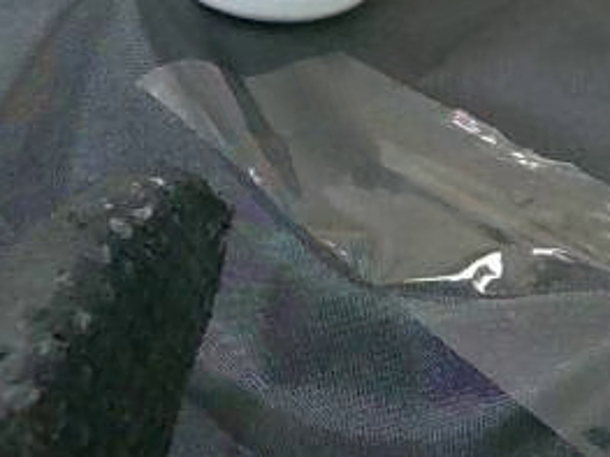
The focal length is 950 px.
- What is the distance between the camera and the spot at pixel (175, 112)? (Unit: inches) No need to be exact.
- 7 inches
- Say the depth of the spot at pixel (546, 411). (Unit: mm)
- 146 millimetres
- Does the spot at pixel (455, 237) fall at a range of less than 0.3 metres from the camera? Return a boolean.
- true
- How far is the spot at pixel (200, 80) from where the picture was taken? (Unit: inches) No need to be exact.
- 7 inches
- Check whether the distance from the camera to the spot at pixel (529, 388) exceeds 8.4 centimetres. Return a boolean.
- true
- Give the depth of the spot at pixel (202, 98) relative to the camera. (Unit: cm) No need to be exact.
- 18 centimetres
